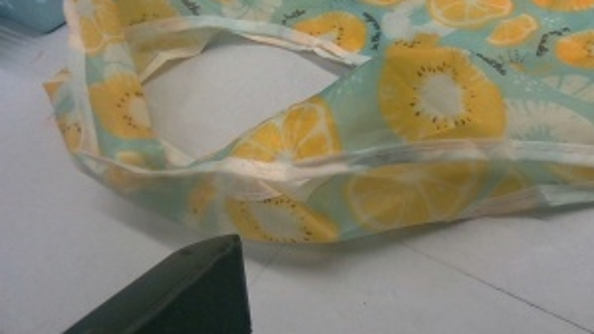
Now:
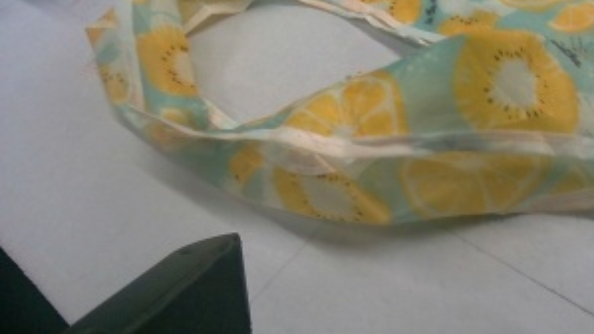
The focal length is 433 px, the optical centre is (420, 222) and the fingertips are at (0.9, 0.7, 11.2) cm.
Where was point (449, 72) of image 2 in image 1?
[374, 91]
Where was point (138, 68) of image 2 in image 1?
[91, 116]
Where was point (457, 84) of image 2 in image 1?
[383, 101]
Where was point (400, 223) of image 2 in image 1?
[349, 239]
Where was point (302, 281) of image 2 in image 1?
[261, 304]
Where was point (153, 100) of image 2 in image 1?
[108, 145]
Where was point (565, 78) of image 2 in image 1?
[490, 87]
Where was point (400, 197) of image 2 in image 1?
[347, 214]
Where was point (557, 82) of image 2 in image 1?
[483, 91]
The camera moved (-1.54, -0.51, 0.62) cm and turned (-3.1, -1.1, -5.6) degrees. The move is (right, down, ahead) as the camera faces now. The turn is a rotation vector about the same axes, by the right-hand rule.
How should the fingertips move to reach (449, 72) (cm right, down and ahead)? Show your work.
Match in image 1: (374, 91)
Lens distortion: small
Corrected for the turn = (374, 91) rotated by (3.1, 1.1, 5.6) degrees = (396, 62)
Parallax in x = 396 - 449 = -53 px
Pixels from centre = 396 - 420 = -24 px
Depth = (focal length · move right - pixels from centre · move ahead) / parallax = (433 · (-1.54) - (-24) · 0.62) / (-53) = (-666.82 - (-14.88)) / (-53) = -651.94 / (-53) = 12.3 cm
Right of the camera = (x - centre x) · depth / focal length = (449 - 420) · 12.3 / 433 = 0.8 cm
Down from the camera = (y - centre y) · depth / focal length = (72 - 222) · 12.3 / 433 = -4.3 cm
Offset = (right, down, depth) - fingertips = (0.8, -4.3, 12.3) - (0.9, 0.7, 11.2) = (-0.1, -5.0, 1.1) cm
Would closing now pinch that exact spot? no
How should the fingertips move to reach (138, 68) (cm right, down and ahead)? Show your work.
Match in image 1: (91, 116)
Lens distortion: small
Corrected for the turn = (91, 116) rotated by (3.1, 1.1, 5.6) degrees = (112, 61)
Parallax in x = 112 - 138 = -26 px
Pixels from centre = 112 - 420 = -308 px
Depth = (focal length · move right - pixels from centre · move ahead) / parallax = (433 · (-1.54) - (-308) · 0.62) / (-26) = (-666.82 - (-190.96)) / (-26) = -475.86 / (-26) = 18.3 cm
Right of the camera ≈ -12.1 cm
Down from the camera ≈ -6.6 cm
Offset = (right, down, depth) - fingertips = (-12.1, -6.6, 18.3) - (0.9, 0.7, 11.2) = (-13.0, -7.3, 7.1) cm
Would closing now pinch that exact spot? no
